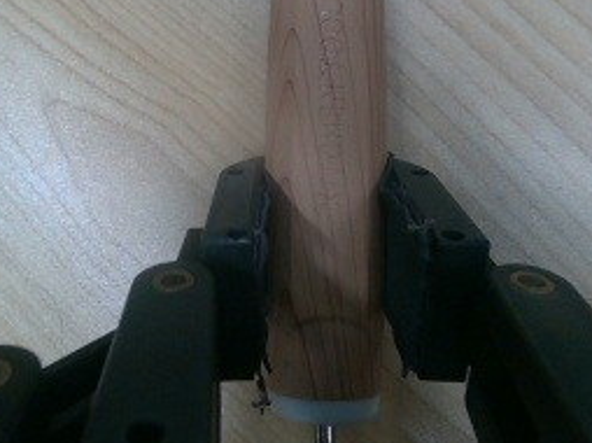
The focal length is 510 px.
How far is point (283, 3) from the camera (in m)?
0.090
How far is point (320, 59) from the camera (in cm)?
8.8
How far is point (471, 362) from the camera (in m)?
0.077
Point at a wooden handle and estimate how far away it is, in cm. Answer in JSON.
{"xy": [325, 103], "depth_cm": 8.8}
